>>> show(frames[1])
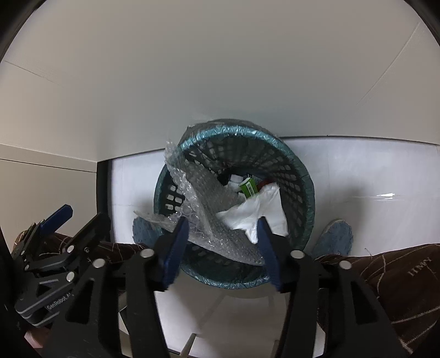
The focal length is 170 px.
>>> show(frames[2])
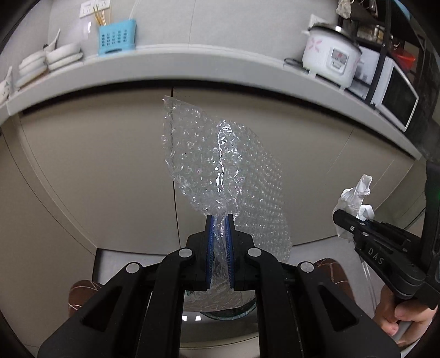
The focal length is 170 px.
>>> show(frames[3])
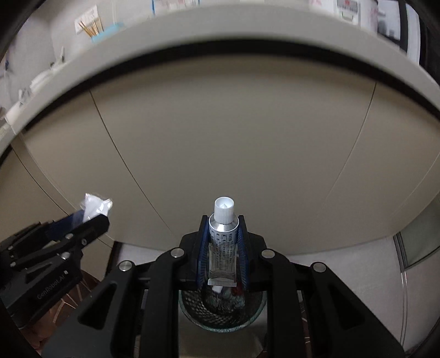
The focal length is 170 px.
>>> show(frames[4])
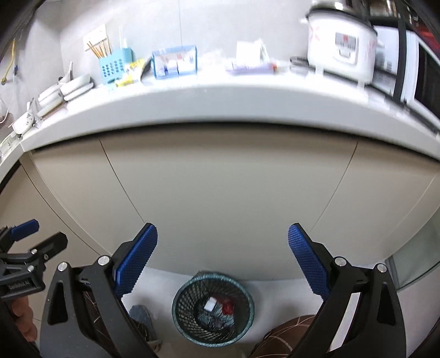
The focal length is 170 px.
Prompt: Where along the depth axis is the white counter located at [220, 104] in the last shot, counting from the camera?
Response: approx. 15.5 centimeters

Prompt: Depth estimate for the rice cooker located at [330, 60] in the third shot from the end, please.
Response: approx. 38.2 centimeters

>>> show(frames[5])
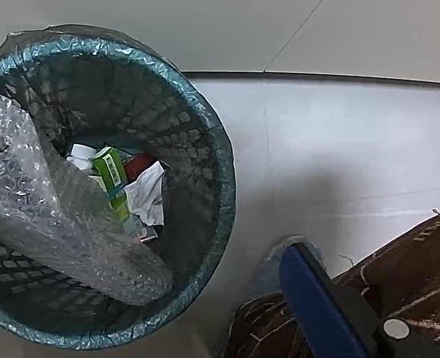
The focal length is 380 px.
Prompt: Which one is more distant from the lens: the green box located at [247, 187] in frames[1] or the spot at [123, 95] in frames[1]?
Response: the green box located at [247, 187] in frames[1]

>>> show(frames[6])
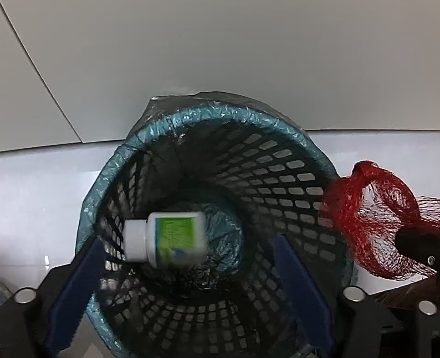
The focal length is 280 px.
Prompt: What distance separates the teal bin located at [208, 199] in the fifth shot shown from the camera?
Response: approx. 35.1 centimeters

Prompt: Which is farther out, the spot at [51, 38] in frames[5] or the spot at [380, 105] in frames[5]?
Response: the spot at [380, 105] in frames[5]

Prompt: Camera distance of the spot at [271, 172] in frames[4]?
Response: approx. 23.0 centimeters

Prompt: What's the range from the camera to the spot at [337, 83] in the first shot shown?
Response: approx. 13.5 centimeters

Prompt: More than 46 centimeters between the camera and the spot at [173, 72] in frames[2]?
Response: no

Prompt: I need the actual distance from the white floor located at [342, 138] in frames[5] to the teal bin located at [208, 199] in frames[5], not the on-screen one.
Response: approx. 37.7 centimeters

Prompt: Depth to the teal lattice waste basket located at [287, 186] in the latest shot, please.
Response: approx. 34.5 centimeters

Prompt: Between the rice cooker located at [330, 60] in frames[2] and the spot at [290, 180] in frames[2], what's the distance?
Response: approx. 47.0 centimeters

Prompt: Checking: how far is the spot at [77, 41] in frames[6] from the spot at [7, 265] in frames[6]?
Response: approx. 45.1 centimeters

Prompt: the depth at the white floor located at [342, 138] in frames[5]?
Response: approx. 63.7 centimeters

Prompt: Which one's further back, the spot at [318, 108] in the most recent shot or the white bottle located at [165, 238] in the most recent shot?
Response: the spot at [318, 108] in the most recent shot

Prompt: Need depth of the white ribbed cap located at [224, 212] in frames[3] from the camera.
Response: approx. 10.0 centimeters

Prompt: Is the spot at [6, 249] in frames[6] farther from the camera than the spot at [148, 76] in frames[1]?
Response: yes

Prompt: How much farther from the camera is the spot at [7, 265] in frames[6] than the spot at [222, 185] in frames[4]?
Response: 13.1 centimeters

